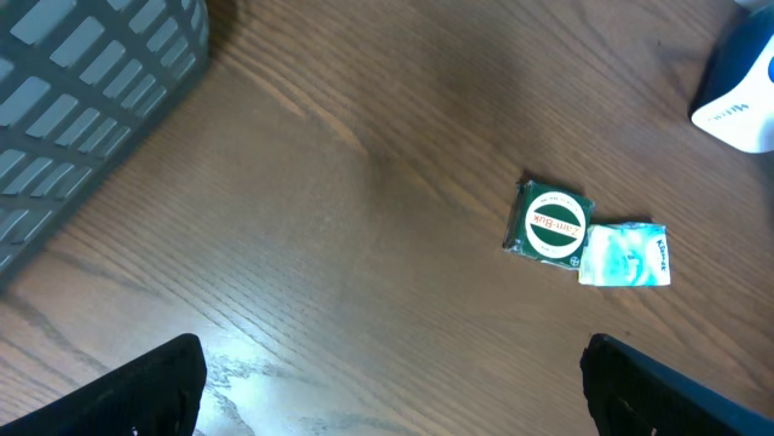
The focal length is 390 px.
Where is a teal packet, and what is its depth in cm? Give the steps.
Location: (624, 260)
Opposite edges: (583, 254), (668, 254)
Size in pixels = 668 - 583 = 85 px
True size ≈ 7.6 cm
Distance = focal length · true size / size in pixels = 390 · 7.6 / 85 = 34.9 cm
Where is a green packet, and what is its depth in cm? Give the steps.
Location: (552, 212)
Opposite edges: (511, 214), (585, 234)
Size in pixels = √((585 - 511)² + (234 - 214)²) = 77 px
True size ≈ 6.3 cm
Distance = focal length · true size / size in pixels = 390 · 6.3 / 77 = 31.9 cm
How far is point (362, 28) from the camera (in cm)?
35.0
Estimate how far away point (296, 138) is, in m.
0.333
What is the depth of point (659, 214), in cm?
37.7
